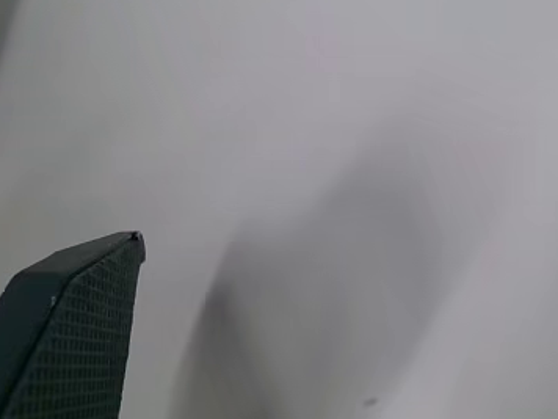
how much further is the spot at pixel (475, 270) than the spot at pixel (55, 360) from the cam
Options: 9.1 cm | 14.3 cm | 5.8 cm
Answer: 5.8 cm
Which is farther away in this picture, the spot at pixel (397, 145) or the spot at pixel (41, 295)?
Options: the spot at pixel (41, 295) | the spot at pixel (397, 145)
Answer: the spot at pixel (397, 145)
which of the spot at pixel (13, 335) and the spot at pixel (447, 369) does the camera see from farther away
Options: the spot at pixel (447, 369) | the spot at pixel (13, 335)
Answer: the spot at pixel (447, 369)
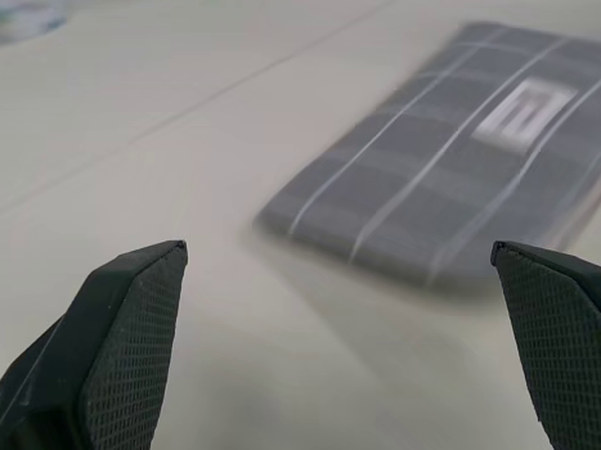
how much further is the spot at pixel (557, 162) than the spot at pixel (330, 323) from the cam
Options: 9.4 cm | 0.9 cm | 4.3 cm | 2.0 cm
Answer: 4.3 cm
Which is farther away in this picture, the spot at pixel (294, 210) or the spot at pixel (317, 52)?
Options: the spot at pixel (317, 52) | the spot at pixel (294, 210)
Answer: the spot at pixel (317, 52)
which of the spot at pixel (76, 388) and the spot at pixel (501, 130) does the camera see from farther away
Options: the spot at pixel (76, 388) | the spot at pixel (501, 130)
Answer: the spot at pixel (501, 130)
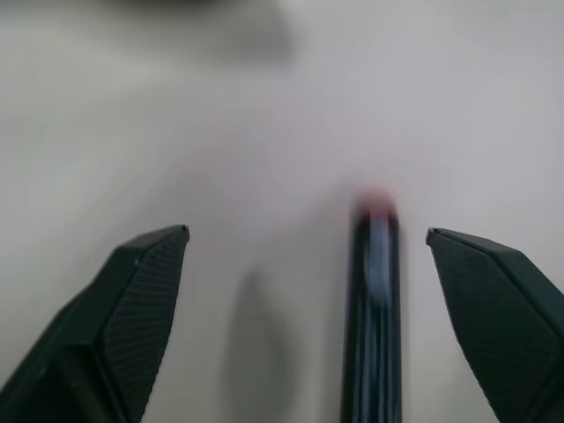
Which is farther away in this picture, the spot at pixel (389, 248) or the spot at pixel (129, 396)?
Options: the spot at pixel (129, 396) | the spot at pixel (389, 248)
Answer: the spot at pixel (389, 248)
